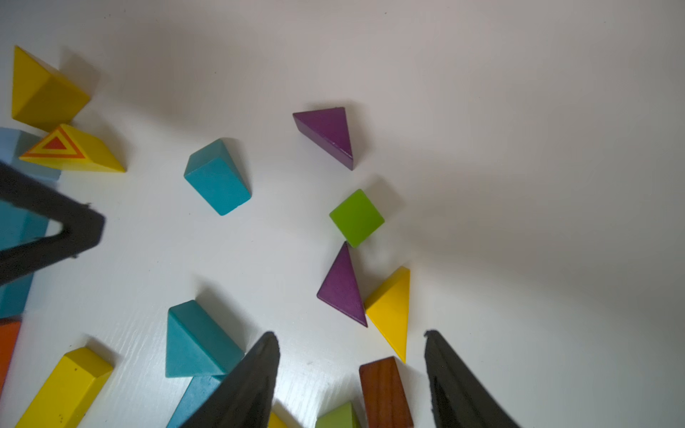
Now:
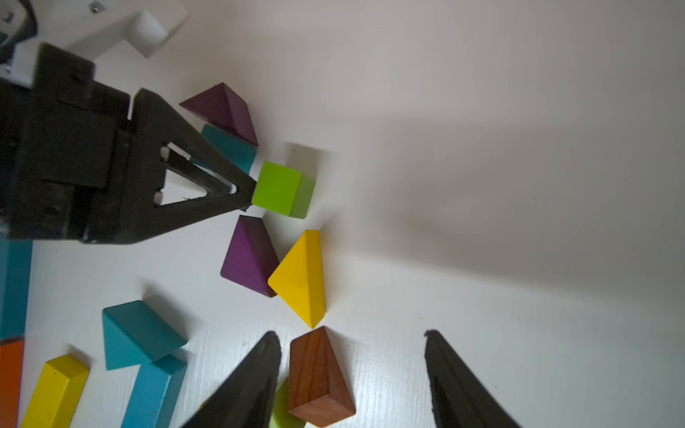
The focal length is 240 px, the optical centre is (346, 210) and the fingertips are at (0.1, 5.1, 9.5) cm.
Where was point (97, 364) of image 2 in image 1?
[124, 364]
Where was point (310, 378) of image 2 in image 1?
[390, 408]
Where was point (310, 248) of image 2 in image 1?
[405, 284]
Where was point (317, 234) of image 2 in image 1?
[408, 272]
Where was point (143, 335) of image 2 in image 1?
[210, 343]
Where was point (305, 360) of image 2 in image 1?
[381, 389]
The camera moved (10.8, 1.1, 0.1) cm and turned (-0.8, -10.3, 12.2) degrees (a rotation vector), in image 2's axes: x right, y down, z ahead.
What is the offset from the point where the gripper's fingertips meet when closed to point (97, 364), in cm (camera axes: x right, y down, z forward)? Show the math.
Same point in image 1: (124, 364)
Lens distortion: small
Corrected for the turn = (124, 364) rotated by (0.8, 10.3, -12.2) degrees = (225, 375)
Shift in x = 225 − 97 = 128 px
Pixels from centre = 225 − 346 = -121 px
Depth = (focal length × move right − pixels from centre × move ahead) ÷ shift = (240 × 10.8 − (-121) × 0.1) ÷ 128 = (2592 − (-12.1)) ÷ 128 = 2604.1 ÷ 128 = 20.3 cm
Right of the camera ≈ -21.1 cm
Down from the camera ≈ 12.2 cm
From the fingertips = (right, down, depth) − fingertips = (-21.1, 12.2, 20.3) − (0.1, 5.1, 9.5) = (-21.2, 7.1, 10.8) cm
Between the fingers? no
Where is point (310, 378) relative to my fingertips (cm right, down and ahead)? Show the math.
Same point in image 1: (390, 408)
Lens distortion: small
Corrected for the turn = (390, 408) rotated by (0.8, 10.3, -12.2) degrees = (480, 396)
Shift in x = 480 − 310 = 170 px
Pixels from centre = 480 − 346 = 134 px
Depth = (focal length × move right − pixels from centre × move ahead) ÷ shift = (240 × 10.8 − 134 × 0.1) ÷ 170 = (2592 − 13.4) ÷ 170 = 2578.6 ÷ 170 = 15.2 cm
Right of the camera ≈ -2.3 cm
Down from the camera ≈ 9.9 cm
From the fingertips = (right, down, depth) − fingertips = (-2.3, 9.9, 15.2) − (0.1, 5.1, 9.5) = (-2.4, 4.8, 5.7) cm
Between the fingers? no
